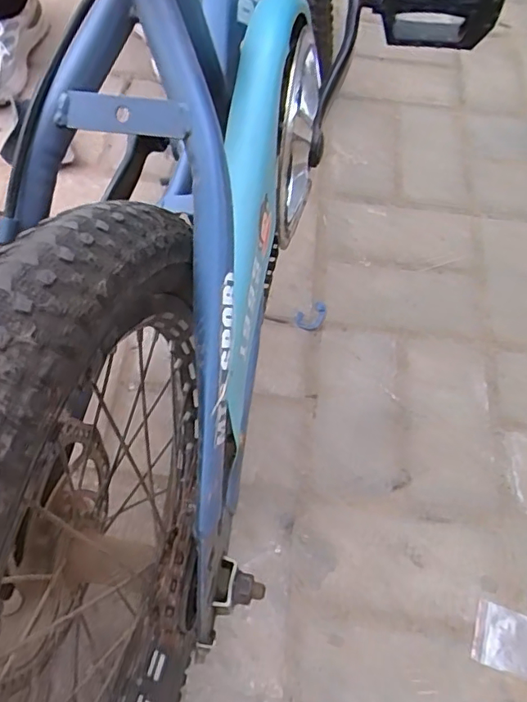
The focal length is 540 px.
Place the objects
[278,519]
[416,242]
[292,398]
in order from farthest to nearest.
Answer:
[416,242] → [292,398] → [278,519]

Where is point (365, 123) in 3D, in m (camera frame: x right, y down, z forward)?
(0.148, -0.330, 0.786)

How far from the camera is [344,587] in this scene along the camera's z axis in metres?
0.50

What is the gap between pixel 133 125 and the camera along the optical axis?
0.808ft

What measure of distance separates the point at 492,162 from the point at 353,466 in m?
0.50

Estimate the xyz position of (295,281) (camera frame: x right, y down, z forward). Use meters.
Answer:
(0.039, -0.084, 0.650)

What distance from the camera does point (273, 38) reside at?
34.3 centimetres

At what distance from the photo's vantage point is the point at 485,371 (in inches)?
23.87

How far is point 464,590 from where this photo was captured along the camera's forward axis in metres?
0.50

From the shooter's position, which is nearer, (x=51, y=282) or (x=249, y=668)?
(x=51, y=282)

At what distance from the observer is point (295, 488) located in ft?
1.76

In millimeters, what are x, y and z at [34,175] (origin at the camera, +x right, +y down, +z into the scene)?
(-108, -83, 255)

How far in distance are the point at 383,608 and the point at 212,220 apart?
40.5cm

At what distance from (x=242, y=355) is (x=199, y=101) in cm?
12.9

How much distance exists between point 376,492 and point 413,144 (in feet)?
1.64

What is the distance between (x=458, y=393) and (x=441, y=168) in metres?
0.34

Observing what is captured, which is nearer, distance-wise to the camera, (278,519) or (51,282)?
(51,282)

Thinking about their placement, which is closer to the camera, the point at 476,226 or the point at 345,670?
the point at 345,670

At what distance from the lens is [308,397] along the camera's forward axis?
0.58 metres

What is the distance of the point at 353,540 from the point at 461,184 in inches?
19.56

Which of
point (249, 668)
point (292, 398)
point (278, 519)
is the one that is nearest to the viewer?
point (249, 668)

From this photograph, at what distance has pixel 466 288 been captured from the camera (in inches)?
26.11

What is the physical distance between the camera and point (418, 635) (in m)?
0.48
